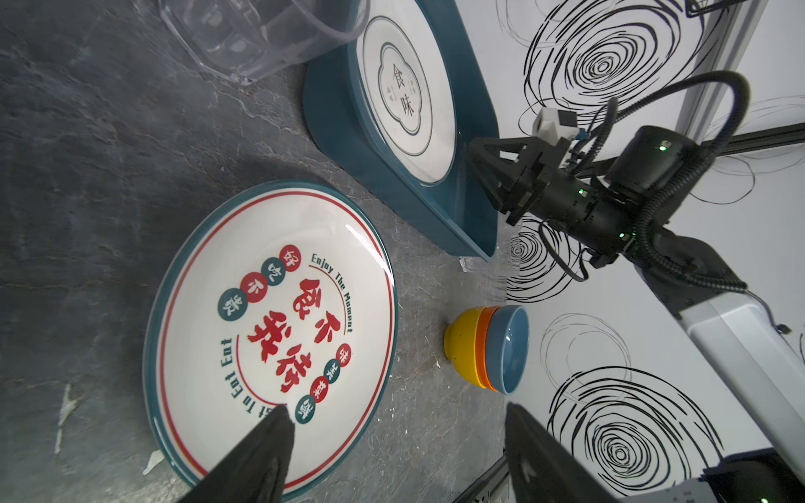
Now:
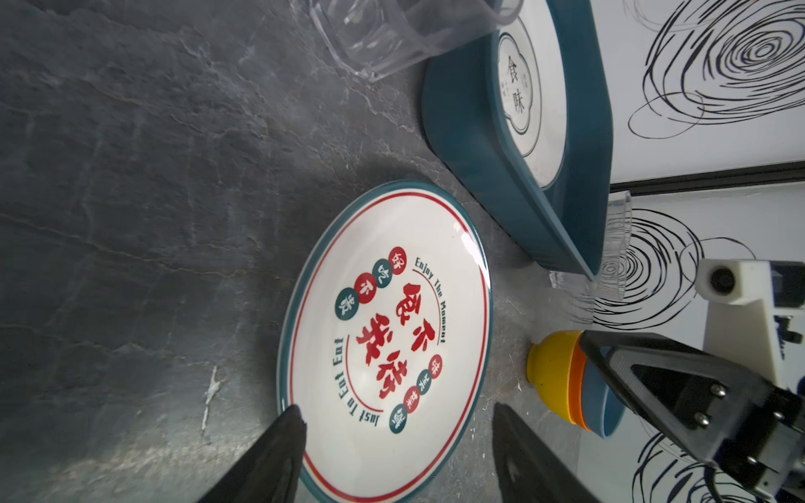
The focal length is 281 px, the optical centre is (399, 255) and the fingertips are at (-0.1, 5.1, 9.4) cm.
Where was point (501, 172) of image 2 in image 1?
[386, 171]
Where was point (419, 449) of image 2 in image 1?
[330, 435]
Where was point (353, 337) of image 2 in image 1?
[244, 336]
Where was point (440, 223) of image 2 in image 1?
[334, 220]
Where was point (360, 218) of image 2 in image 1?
[234, 220]
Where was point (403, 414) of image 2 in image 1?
[310, 404]
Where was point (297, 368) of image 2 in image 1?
[170, 375]
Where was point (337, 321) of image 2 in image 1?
[222, 322]
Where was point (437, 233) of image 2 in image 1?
[331, 229]
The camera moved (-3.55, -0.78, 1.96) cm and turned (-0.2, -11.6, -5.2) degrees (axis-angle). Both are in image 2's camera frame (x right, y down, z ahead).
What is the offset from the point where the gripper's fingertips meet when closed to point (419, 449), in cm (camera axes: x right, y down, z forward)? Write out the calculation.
In image 1: (330, 435)
Lens distortion: small
Without the rotation = (330, 435) rotated by (0.2, 11.6, 5.2) degrees = (373, 423)
Shift in x = 373 - 419 = -46 px
Pixels from centre = 373 - 399 = -26 px
Depth = (focal length * move right - pixels from centre * move ahead) / shift = (281 * (-3.55) - (-26) * 1.96) / (-46) = (-997.55 - (-50.96)) / (-46) = -946.59 / (-46) = 20.6 cm
Right of the camera ~ 1.4 cm
Down from the camera ~ 13.4 cm
From the fingertips = (right, down, depth) - fingertips = (1.4, 13.4, 20.6) - (-0.1, 5.1, 9.4) = (1.5, 8.3, 11.2) cm
Between the fingers? no
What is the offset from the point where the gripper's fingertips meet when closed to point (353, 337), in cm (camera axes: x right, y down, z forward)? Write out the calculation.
In image 1: (244, 336)
Lens distortion: small
Without the rotation = (244, 336) rotated by (0.2, 11.6, 5.2) degrees = (306, 317)
Shift in x = 306 - 353 = -47 px
Pixels from centre = 306 - 399 = -93 px
Depth = (focal length * move right - pixels from centre * move ahead) / shift = (281 * (-3.55) - (-93) * 1.96) / (-47) = (-997.55 - (-182.28)) / (-47) = -815.27 / (-47) = 17.3 cm
Right of the camera ~ -2.9 cm
Down from the camera ~ 4.8 cm
From the fingertips = (right, down, depth) - fingertips = (-2.9, 4.8, 17.3) - (-0.1, 5.1, 9.4) = (-2.8, -0.3, 7.9) cm
Between the fingers? no
